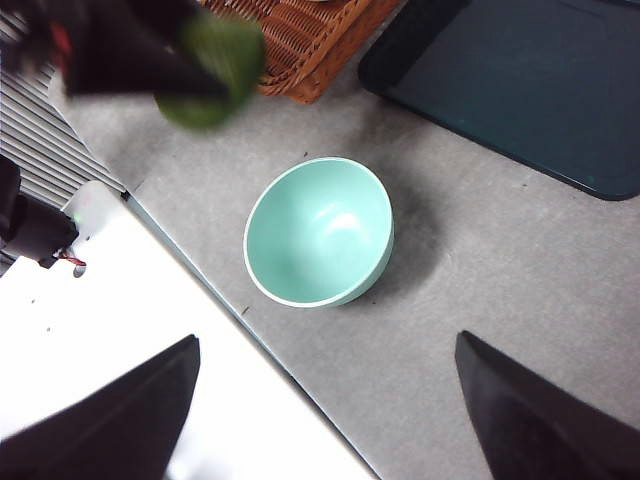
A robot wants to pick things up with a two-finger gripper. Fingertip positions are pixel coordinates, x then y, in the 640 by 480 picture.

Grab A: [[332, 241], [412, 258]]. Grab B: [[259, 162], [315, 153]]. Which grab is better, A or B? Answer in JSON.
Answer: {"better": "A", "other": "misses"}

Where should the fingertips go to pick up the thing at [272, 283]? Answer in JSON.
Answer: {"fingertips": [[266, 305], [323, 242]]}

